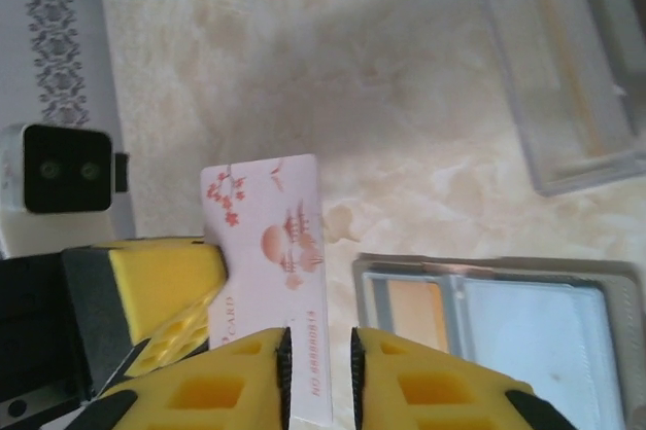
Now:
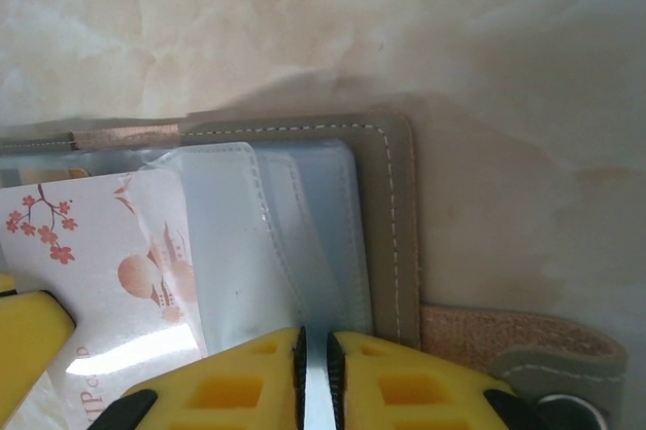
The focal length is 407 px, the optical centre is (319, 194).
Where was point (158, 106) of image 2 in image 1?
[486, 250]
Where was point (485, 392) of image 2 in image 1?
on the gripper
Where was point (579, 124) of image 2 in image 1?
out of view
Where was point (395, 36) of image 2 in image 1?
[640, 241]
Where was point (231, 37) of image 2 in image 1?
[540, 226]
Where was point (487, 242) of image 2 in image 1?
out of view
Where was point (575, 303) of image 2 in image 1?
out of view
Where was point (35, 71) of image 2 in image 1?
[401, 221]
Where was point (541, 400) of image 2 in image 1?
out of view
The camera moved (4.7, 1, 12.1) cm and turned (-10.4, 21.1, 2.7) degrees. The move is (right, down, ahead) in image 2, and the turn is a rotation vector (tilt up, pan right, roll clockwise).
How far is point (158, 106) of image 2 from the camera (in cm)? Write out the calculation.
Match in image 1: (486, 250)
Lens distortion: small
Without the rotation = (486, 250) rotated by (10.4, -21.1, -2.7) degrees = (327, 170)
Shift in x = 327 - 158 = 169 px
Pixels from centre = 327 - 319 = 8 px
Depth = (focal length * move right - pixels from centre * move ahead) / shift = (407 * 4.7 - 8 * 12.1) / 169 = (1912.9 - 96.8) / 169 = 1816.1 / 169 = 10.7 cm
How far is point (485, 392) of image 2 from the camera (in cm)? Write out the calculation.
Match in image 1: it moves with the camera, so can't triangulate
Estimated depth ~ 6.2 cm
